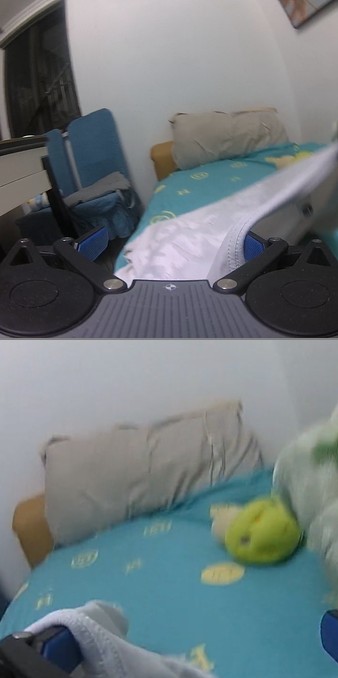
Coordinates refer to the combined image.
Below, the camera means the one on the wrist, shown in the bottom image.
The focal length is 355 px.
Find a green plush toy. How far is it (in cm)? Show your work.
Position in the image: (262, 532)
Opposite edges: (239, 511), (287, 558)
Apparent size = √((287 - 239)² + (558 - 511)²) = 67 px
Actual size ≈ 11.1 cm
Distance from the camera = focal length · actual size / apparent size = 355 · 11.1 / 67 = 58.8 cm
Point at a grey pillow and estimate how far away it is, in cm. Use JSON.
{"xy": [150, 458], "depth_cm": 99.3}
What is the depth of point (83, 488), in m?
0.98
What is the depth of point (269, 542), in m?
0.55
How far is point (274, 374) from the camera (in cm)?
124.2
